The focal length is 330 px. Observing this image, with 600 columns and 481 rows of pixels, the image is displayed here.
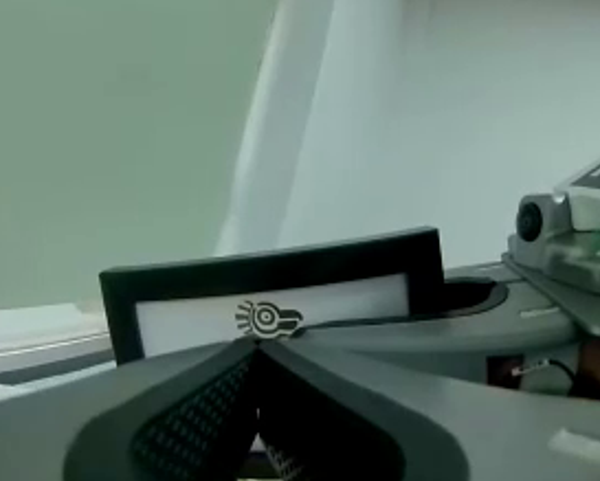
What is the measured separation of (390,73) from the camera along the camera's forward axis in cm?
175.6

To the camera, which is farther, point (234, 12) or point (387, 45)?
point (387, 45)

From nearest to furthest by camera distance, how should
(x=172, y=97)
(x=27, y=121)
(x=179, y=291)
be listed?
(x=179, y=291) → (x=27, y=121) → (x=172, y=97)

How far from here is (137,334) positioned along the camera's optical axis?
0.133 metres

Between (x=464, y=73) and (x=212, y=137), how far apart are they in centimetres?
170.5

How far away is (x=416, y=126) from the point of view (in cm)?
195.0

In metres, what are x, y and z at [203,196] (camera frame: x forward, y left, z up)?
(1.053, 0.318, 0.141)

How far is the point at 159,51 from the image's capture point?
71.8 centimetres

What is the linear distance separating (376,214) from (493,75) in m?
1.136

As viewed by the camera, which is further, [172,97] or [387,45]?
[387,45]

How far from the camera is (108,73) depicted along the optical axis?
621 mm

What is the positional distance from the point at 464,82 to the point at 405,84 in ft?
1.225

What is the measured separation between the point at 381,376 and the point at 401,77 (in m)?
2.241

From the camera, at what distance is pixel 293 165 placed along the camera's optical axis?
1102 mm

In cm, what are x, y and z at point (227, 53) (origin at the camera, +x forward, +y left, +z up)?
(93.4, 22.6, 59.9)

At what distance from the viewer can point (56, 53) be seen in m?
0.496

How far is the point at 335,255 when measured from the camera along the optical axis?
5.03 inches

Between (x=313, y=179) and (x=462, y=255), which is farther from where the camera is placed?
(x=462, y=255)

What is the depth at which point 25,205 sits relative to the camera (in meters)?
0.554

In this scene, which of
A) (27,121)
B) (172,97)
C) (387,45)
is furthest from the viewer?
(387,45)

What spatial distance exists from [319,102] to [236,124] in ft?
1.014

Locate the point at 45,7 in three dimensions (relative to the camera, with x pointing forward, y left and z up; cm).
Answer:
(43.5, 50.1, 44.7)

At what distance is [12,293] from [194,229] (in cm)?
58.1
